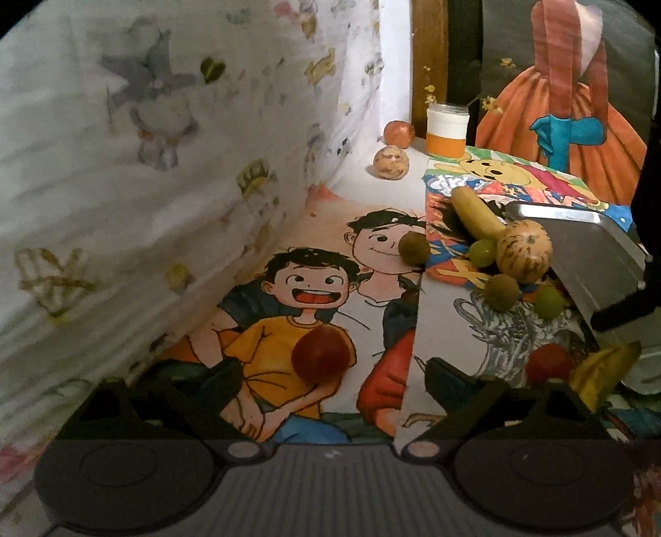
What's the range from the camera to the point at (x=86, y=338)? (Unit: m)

0.095 m

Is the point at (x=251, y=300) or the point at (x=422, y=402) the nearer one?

The point at (x=422, y=402)

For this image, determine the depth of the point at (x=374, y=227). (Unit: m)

0.310 m

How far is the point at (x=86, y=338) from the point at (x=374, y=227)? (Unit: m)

0.272 m

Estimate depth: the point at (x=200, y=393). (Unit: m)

0.100 m

